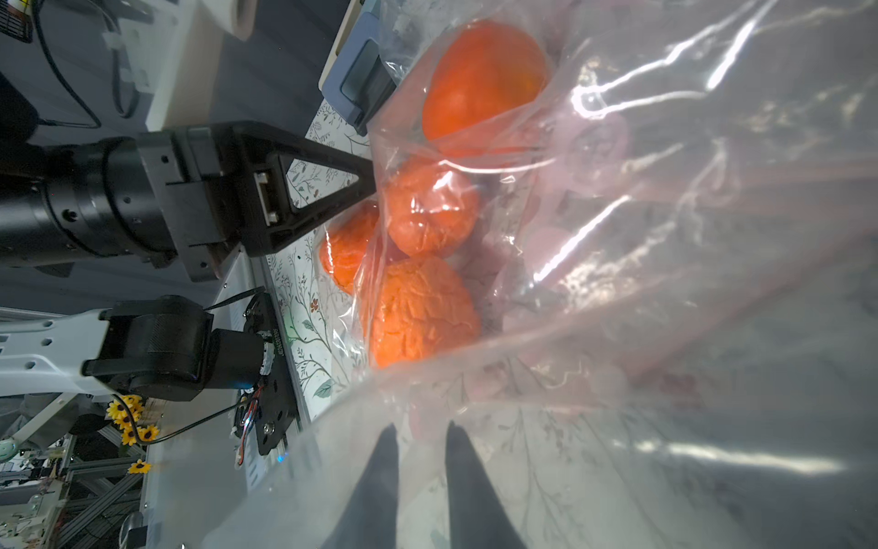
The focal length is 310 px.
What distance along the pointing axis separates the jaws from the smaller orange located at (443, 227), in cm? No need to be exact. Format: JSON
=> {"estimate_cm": 9}
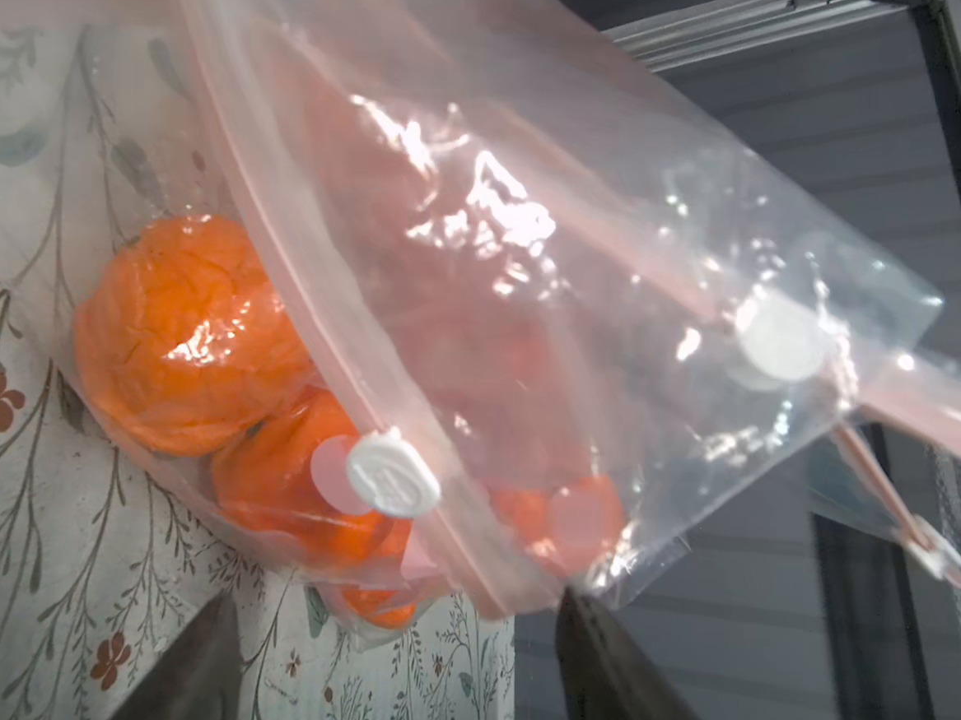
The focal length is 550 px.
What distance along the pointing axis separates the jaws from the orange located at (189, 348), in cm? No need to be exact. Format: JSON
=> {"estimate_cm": 6}
